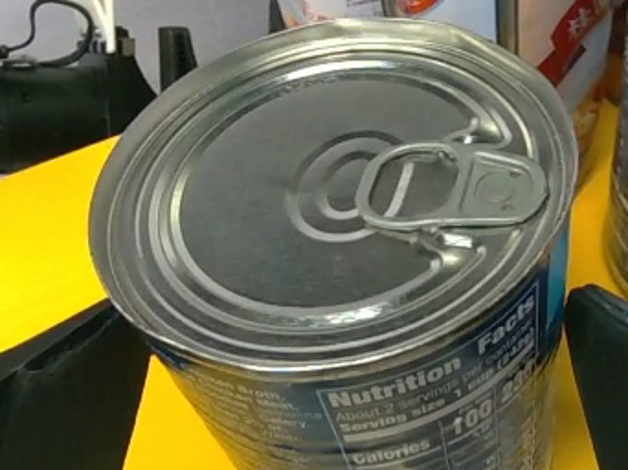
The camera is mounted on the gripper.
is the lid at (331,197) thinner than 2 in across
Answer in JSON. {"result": false}
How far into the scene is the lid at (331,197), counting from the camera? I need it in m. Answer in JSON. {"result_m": 0.115}
